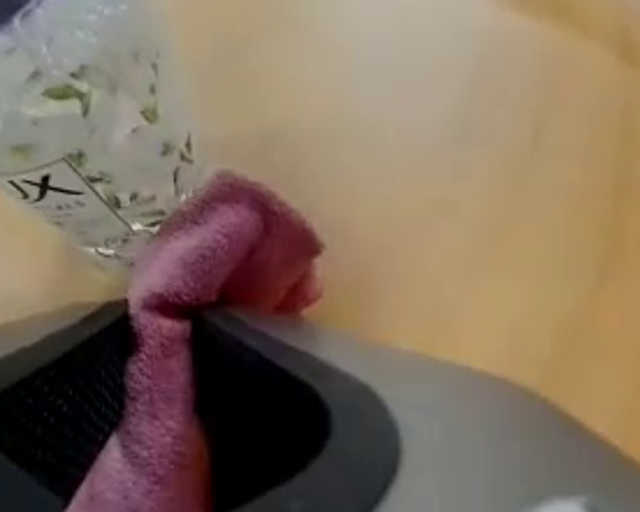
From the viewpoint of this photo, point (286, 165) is 155 millimeters away.
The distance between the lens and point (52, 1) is 37 millimeters.
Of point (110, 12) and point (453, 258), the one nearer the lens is point (110, 12).
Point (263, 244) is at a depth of 113 millimeters.
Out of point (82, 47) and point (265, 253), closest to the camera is point (82, 47).
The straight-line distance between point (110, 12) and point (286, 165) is 110 millimeters.
